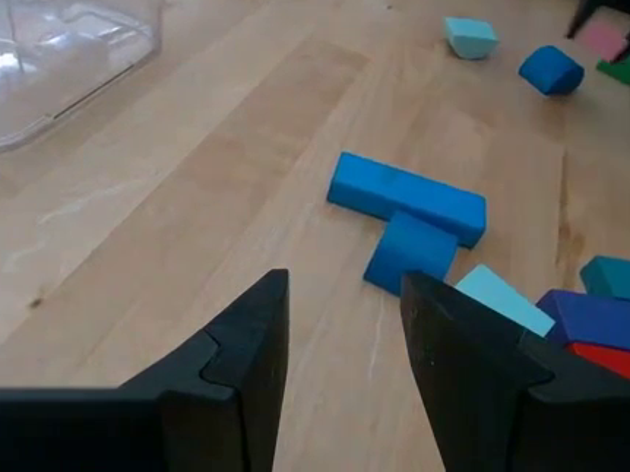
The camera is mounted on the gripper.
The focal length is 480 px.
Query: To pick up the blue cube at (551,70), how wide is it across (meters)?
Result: 0.040 meters
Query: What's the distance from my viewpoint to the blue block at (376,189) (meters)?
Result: 0.223 meters
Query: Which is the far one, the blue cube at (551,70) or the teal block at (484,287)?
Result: the blue cube
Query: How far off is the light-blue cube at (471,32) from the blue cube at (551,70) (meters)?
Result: 0.063 meters
